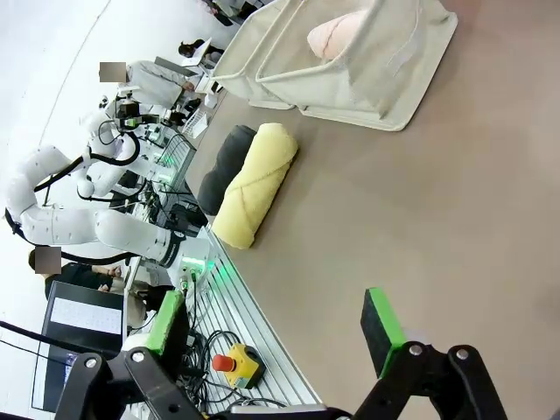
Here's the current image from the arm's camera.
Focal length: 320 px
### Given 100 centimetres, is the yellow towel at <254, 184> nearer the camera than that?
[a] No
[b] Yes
[b]

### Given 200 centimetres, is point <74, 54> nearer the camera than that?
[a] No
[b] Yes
[a]

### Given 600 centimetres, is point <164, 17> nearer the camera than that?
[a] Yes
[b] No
[a]

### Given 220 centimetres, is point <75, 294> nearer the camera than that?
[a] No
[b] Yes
[b]

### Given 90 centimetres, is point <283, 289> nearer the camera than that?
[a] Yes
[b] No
[a]

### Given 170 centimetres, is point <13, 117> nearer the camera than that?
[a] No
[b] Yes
[a]

